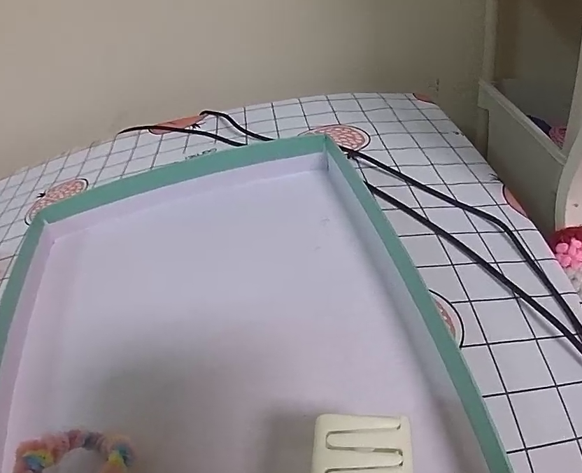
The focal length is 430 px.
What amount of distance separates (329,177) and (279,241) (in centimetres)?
7.8

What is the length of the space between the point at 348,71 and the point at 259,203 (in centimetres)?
27.6

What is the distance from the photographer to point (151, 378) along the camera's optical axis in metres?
0.198

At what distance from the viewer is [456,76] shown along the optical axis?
49.3 cm

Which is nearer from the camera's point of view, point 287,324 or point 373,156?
point 287,324

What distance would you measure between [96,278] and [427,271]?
208 mm

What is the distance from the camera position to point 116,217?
315 millimetres

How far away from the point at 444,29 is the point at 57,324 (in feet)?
1.634

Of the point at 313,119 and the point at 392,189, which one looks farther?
the point at 313,119

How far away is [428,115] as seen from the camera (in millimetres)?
412

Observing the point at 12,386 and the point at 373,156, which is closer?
the point at 12,386

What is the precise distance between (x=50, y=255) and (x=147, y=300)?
11.7cm

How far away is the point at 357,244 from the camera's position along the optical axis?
25.9 centimetres

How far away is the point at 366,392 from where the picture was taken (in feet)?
0.591

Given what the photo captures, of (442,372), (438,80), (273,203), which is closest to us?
(442,372)

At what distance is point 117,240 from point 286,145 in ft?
0.458

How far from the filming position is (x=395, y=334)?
204mm

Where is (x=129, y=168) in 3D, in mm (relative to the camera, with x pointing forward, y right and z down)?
(393, -152, -72)

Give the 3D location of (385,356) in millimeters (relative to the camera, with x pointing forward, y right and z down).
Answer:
(194, 45, 55)

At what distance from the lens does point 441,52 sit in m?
0.474

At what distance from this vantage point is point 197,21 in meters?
0.442

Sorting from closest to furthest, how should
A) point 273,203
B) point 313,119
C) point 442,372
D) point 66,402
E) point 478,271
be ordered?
1. point 442,372
2. point 66,402
3. point 478,271
4. point 273,203
5. point 313,119

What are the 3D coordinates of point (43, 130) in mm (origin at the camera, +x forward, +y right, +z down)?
(493, -316, -161)
